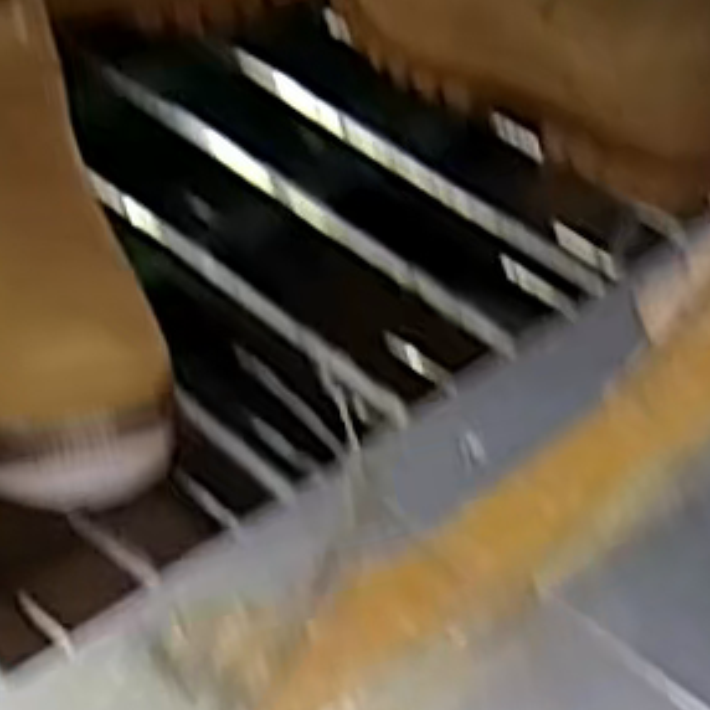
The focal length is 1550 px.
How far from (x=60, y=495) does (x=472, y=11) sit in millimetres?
377

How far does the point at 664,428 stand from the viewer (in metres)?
0.64

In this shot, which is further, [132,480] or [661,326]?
[661,326]

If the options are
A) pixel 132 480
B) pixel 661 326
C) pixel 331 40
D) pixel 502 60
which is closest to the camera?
pixel 132 480

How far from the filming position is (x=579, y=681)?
0.54 m

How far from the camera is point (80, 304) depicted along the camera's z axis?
65.6cm

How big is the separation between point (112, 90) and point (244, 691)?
1.517ft

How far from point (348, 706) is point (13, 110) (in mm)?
297

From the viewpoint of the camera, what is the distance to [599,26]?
31.31 inches

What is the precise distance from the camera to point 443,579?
0.57m

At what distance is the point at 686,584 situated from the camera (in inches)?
22.84

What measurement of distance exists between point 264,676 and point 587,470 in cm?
16.2

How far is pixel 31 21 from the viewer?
67.3 centimetres

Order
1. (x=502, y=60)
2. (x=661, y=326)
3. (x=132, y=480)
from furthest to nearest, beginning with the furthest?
(x=502, y=60) → (x=661, y=326) → (x=132, y=480)

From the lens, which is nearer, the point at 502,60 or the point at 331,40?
the point at 502,60

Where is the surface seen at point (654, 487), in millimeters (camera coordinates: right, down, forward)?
(120, 53, 617)

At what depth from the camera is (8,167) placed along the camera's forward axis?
67.1 centimetres

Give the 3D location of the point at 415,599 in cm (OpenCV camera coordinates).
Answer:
(2.2, 8.9, 56.4)

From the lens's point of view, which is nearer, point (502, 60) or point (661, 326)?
point (661, 326)

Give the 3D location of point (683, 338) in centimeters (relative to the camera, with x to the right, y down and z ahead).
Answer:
(14.6, -0.7, 68.1)

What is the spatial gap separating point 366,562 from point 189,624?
0.07 meters

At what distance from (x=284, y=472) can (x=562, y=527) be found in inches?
4.89

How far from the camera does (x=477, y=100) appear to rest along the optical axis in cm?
85.9
